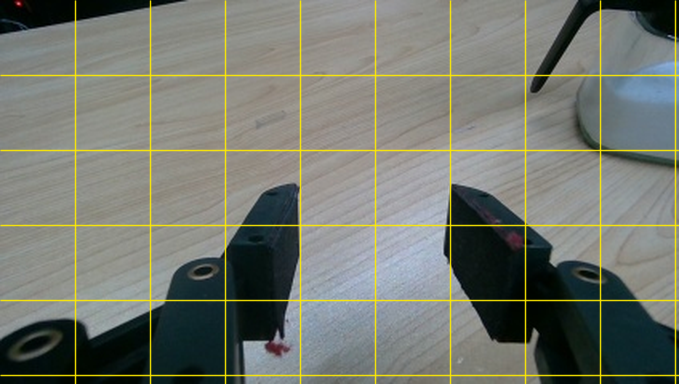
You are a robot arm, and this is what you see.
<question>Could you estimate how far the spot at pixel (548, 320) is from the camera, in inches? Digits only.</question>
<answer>2.6</answer>
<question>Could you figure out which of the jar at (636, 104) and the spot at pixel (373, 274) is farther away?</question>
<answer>jar at (636, 104)</answer>
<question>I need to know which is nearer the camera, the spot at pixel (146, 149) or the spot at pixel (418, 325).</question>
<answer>spot at pixel (418, 325)</answer>
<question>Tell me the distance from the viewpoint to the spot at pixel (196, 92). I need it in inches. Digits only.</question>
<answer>10.1</answer>
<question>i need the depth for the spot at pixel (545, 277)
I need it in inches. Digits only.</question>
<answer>2.8</answer>
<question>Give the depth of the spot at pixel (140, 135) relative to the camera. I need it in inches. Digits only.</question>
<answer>8.8</answer>
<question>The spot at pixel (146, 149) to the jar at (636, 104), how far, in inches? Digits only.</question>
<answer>10.9</answer>
